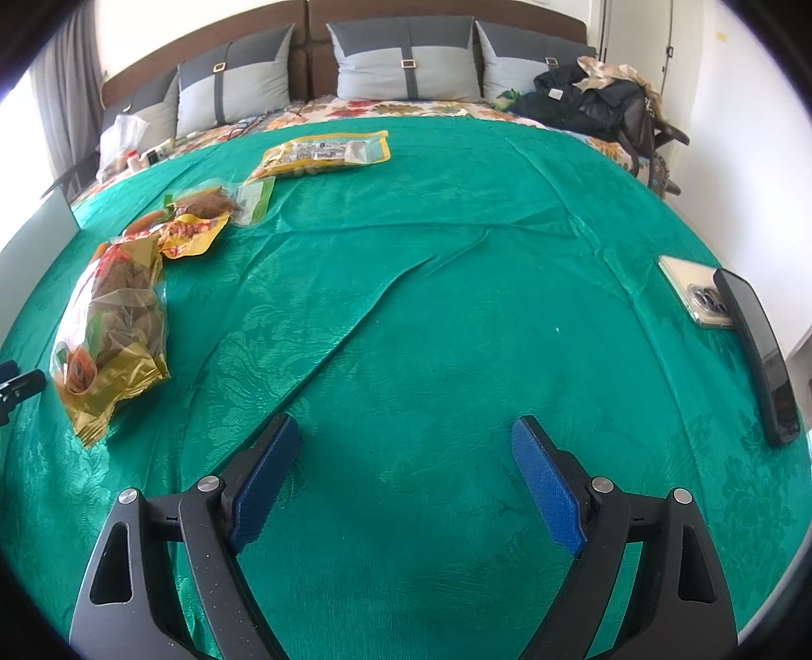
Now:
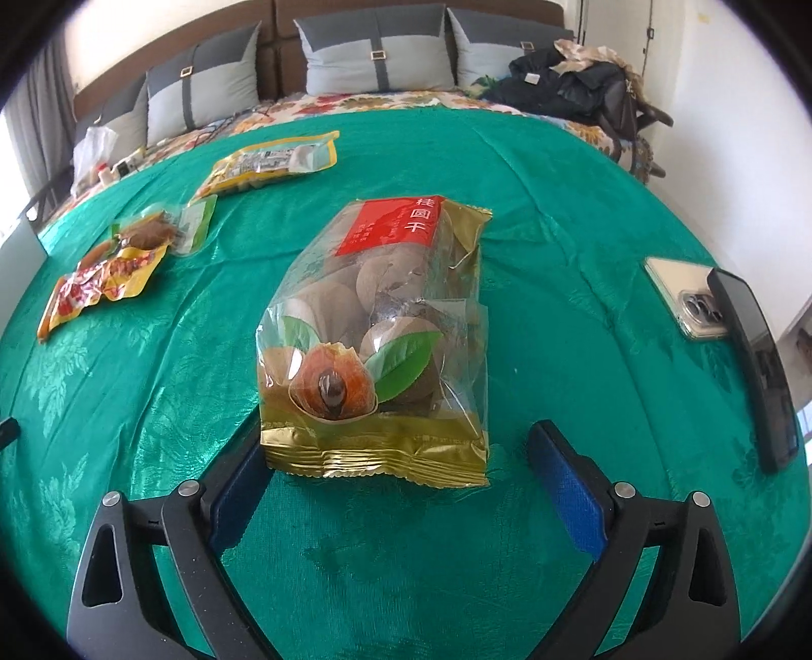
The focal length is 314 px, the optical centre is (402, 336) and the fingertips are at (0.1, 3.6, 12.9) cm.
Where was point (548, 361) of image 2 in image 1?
[584, 327]
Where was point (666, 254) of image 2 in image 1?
[677, 255]
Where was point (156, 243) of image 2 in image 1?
[215, 214]
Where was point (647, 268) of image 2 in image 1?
[660, 265]
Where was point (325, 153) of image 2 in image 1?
[377, 149]
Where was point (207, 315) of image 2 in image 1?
[278, 273]
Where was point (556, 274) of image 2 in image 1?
[585, 262]
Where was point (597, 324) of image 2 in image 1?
[619, 302]
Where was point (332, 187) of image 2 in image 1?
[386, 179]
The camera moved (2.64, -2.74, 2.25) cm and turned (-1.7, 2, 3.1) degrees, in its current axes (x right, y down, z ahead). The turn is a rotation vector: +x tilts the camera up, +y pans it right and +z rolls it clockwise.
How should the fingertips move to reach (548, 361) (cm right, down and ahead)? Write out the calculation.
Same point in image 1: (584, 327)
Lens distortion: too large to triangulate
Depth by eye ≈ 13.4 cm
Right of the camera ≈ 6.8 cm
Down from the camera ≈ 1.2 cm
Offset = (right, down, depth) - fingertips = (6.8, 1.2, 13.4) - (0.1, 3.6, 12.9) = (6.7, -2.4, 0.5) cm
Between the fingers? no
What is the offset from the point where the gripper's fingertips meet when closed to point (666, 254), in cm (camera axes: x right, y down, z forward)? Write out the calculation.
Same point in image 1: (677, 255)
Lens distortion: too large to triangulate
Depth by eye ≈ 19.3 cm
Right of the camera ≈ 22.8 cm
Down from the camera ≈ -7.0 cm
Offset = (right, down, depth) - fingertips = (22.8, -7.0, 19.3) - (0.1, 3.6, 12.9) = (22.7, -10.6, 6.4) cm
Between the fingers? no
